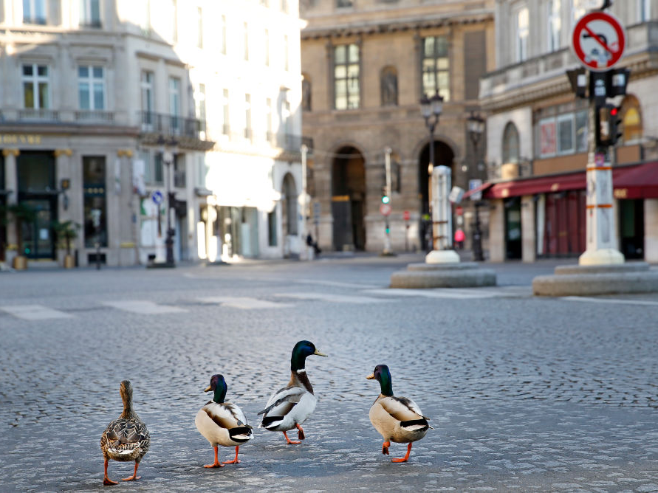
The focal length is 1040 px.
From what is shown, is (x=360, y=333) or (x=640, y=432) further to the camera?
(x=360, y=333)

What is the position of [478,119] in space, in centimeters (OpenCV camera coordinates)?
(634, -538, 4443)

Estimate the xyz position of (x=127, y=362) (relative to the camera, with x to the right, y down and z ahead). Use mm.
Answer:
(-1829, 1055, 9439)

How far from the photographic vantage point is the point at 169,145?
4769 cm

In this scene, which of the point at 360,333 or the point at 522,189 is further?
the point at 522,189

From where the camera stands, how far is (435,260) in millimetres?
21717

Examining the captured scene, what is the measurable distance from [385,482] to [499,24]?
40.4 m

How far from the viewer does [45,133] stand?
4906cm

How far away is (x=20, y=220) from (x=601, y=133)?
122 ft

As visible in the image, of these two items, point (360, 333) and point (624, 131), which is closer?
point (360, 333)

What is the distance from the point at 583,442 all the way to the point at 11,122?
46.3 meters

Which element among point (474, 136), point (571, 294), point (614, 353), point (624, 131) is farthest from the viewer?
point (474, 136)

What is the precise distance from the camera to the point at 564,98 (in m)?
38.6

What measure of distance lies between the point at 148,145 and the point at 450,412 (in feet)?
155

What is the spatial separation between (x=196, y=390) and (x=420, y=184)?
6935 centimetres

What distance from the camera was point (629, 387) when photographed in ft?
23.8

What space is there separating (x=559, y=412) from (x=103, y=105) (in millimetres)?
46934

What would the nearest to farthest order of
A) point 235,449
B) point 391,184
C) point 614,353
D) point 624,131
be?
point 235,449 → point 614,353 → point 624,131 → point 391,184

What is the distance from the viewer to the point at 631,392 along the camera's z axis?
277 inches

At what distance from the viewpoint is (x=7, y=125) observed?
48.3 m

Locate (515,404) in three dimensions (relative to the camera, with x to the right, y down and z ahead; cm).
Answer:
(120, 101, 670)

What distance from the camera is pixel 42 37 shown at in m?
49.7

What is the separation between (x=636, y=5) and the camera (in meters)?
34.6
